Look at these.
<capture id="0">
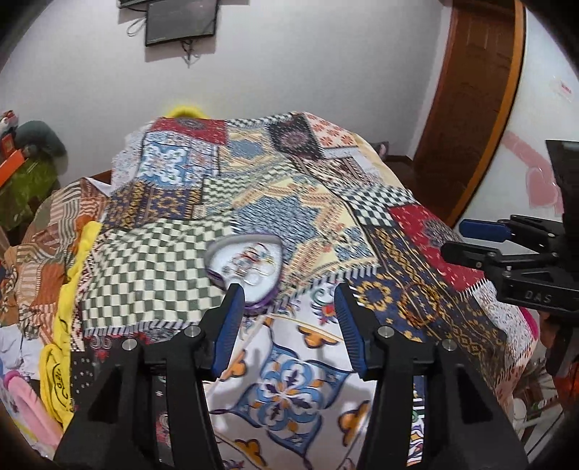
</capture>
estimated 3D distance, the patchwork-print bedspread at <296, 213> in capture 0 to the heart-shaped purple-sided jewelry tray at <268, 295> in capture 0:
0.15 m
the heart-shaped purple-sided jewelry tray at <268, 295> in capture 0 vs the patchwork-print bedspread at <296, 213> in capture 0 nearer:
The heart-shaped purple-sided jewelry tray
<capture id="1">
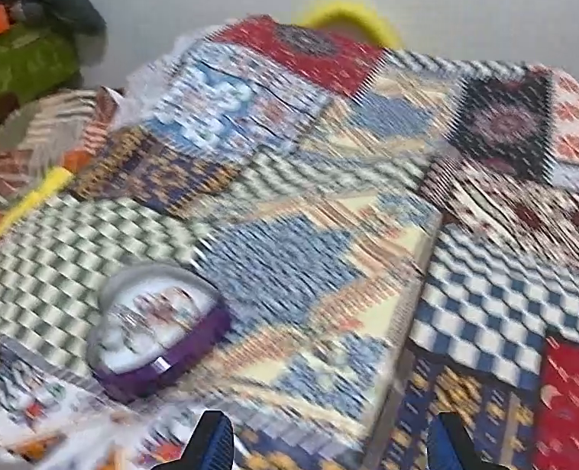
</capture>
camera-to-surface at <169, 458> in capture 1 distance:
0.21 m
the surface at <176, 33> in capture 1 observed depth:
1.50 m
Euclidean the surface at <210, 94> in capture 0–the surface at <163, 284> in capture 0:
1.25 m
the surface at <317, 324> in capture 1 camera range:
0.28 m
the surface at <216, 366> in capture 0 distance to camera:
0.06 m
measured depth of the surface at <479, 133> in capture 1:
0.61 m
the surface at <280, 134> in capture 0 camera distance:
0.69 m
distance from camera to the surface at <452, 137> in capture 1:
0.61 m
